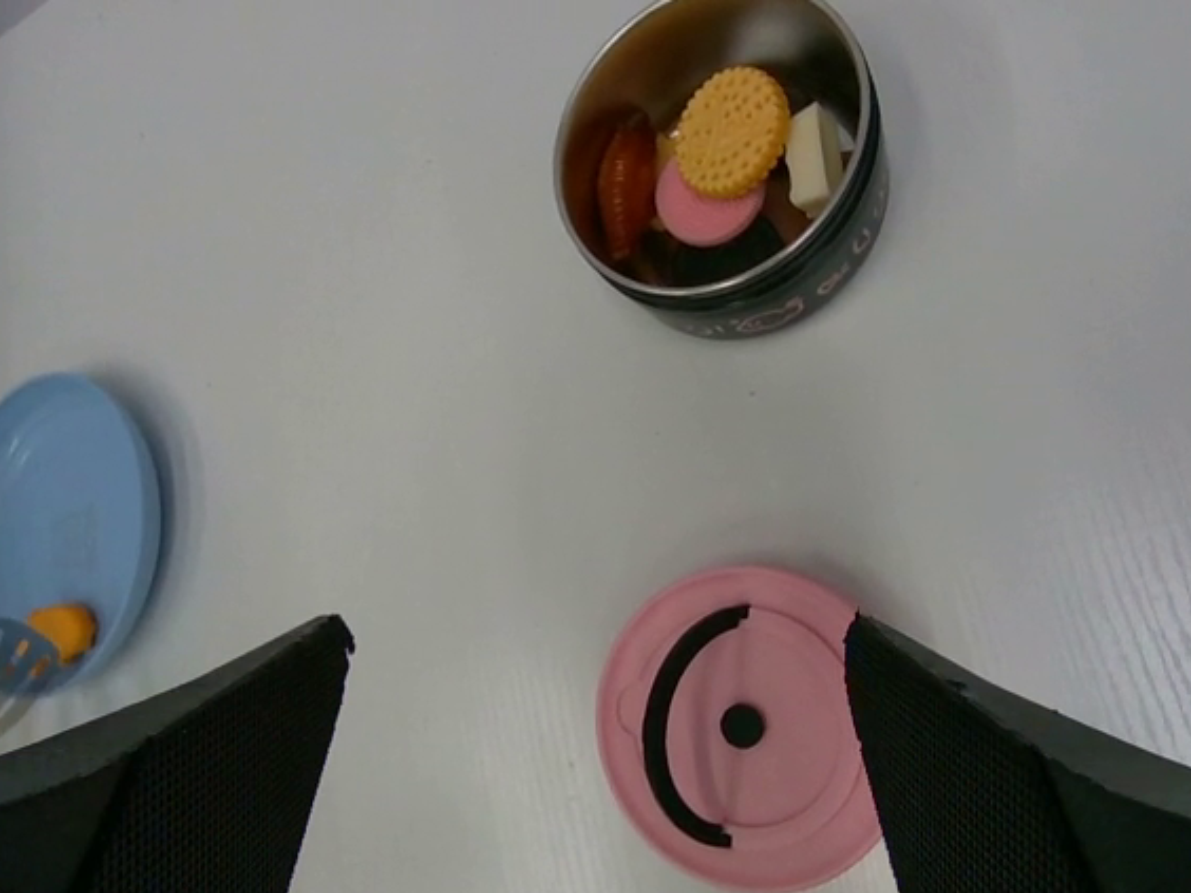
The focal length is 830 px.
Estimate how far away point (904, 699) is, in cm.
12.0
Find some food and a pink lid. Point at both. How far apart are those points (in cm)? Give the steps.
Food: pixel (733, 121), depth: about 31.1 cm
Pink lid: pixel (725, 727), depth: about 31.5 cm
Offset in the image plane: about 23.0 cm
Depth offset = 31.5 - 31.1 = 0.4 cm
Distance = sqrt(offset in the image plane^2 + depth offset^2) = sqrt(23.0^2 + 0.4^2) = 23.0 cm
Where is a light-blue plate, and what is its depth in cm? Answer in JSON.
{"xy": [53, 505], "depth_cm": 52.5}
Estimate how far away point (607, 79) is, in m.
0.318
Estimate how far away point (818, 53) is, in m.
0.293
